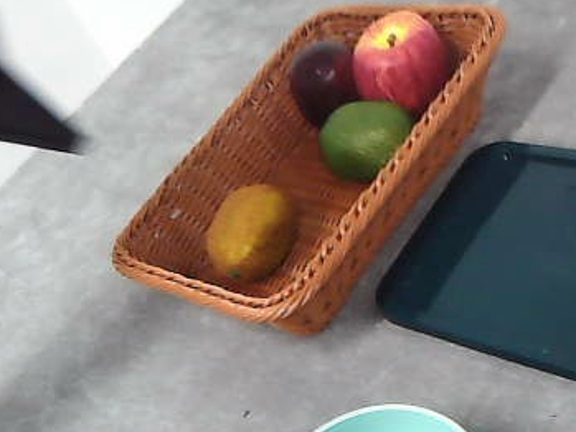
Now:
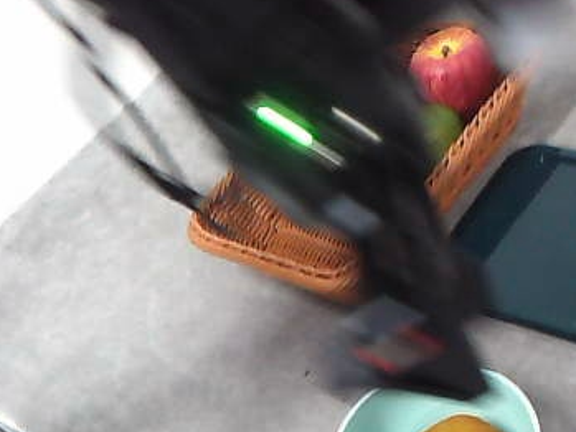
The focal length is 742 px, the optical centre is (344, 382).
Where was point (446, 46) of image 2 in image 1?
[392, 34]
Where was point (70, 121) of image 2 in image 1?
hidden
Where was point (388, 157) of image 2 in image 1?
moved
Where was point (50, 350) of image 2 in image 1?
out of view
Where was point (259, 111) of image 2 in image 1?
moved
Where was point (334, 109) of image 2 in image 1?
moved
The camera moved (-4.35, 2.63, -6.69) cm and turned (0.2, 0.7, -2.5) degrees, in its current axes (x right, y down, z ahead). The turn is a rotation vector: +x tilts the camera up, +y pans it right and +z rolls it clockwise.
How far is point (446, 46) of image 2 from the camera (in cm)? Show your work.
In image 1: (392, 34)
Lens distortion: small
Without the rotation = (392, 34) rotated by (-0.2, -0.7, 2.5) degrees = (398, 40)
Parallax in x = 398 - 446 = -48 px
Pixels from centre = 398 - 344 = 54 px
Depth = (focal length × move right - pixels from centre × move ahead) / parallax = (742 × (-4.35) - 54 × (-6.69)) / (-48) = (-3227.7 - (-361.26)) / (-48) = -2866.44 / (-48) = 59.7 cm
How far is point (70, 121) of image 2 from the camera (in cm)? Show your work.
In image 1: hidden, so can't triangulate
Depth by eye ≈ 156.4 cm
